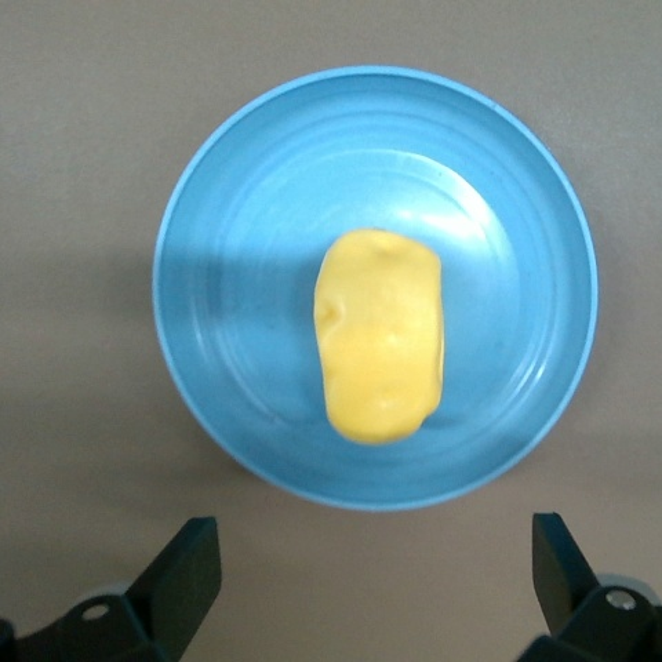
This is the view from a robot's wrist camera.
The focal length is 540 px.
gripper opening for the potato:
0.051m.
length (the potato):
0.088m.
